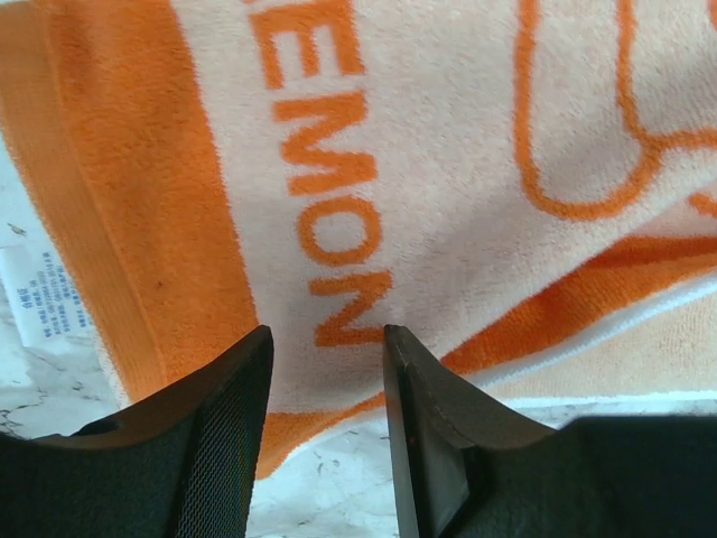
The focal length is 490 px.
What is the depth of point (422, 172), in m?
0.149
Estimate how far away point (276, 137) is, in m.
0.146
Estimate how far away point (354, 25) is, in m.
0.134
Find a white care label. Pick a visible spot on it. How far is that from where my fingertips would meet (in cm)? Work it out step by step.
Where the fingertips would meet: pixel (326, 335), depth ~ 14.9 cm
White care label: pixel (40, 294), depth ~ 15.3 cm
Forward = object depth - fingertip depth = 15.3 - 14.9 = 0.4 cm
Right of the fingertips ~ -9.1 cm
Down from the fingertips ~ -1.2 cm
Straight-line distance = sqrt(forward**2 + right**2 + down**2) = sqrt(0.4**2 + (-9.1)**2 + (-1.2)**2) = 9.2 cm
